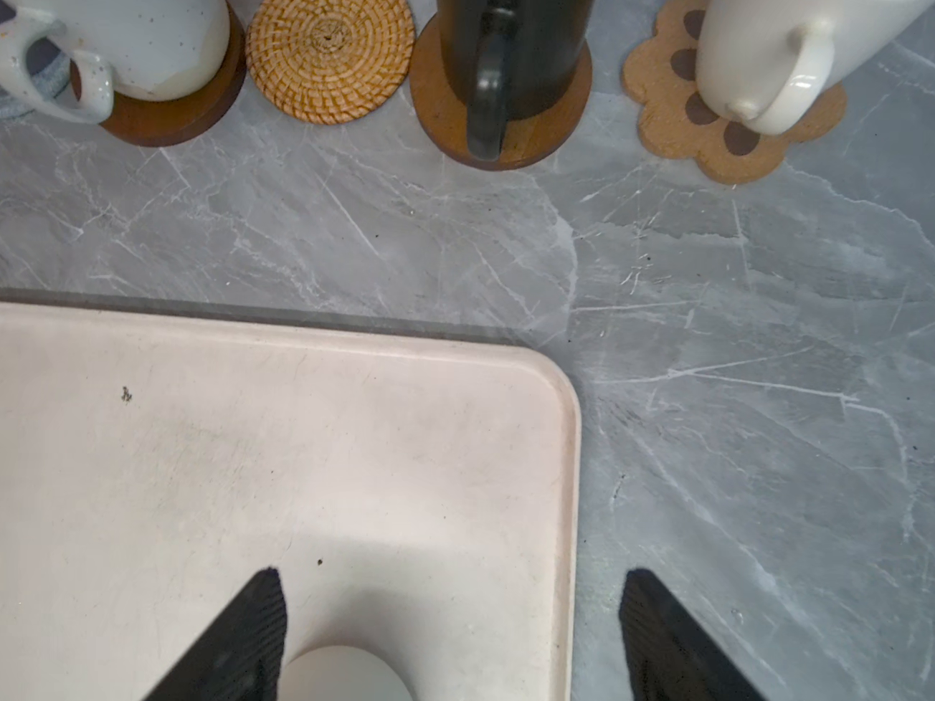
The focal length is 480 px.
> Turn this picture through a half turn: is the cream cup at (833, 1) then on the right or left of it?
left
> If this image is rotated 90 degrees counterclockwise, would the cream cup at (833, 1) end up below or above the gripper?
above
